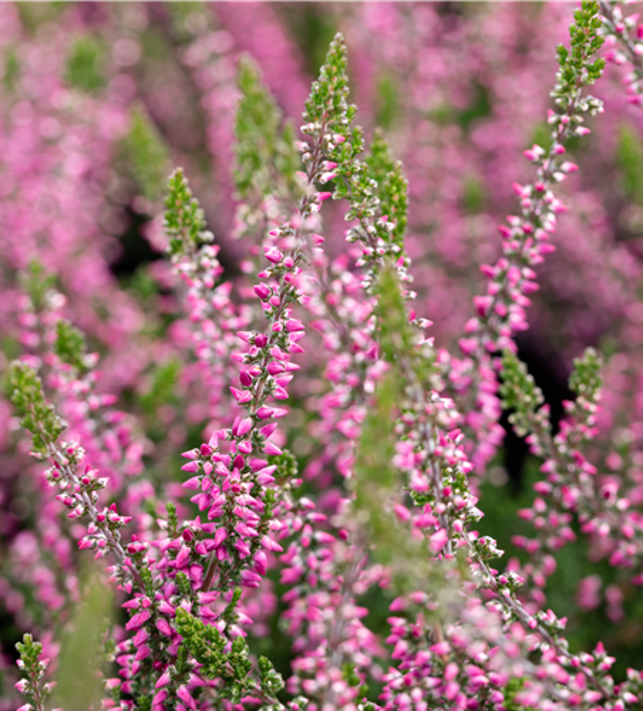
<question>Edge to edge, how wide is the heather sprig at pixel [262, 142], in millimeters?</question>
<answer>11 mm</answer>
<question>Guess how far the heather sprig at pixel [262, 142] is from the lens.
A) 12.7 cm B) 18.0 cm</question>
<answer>B)</answer>
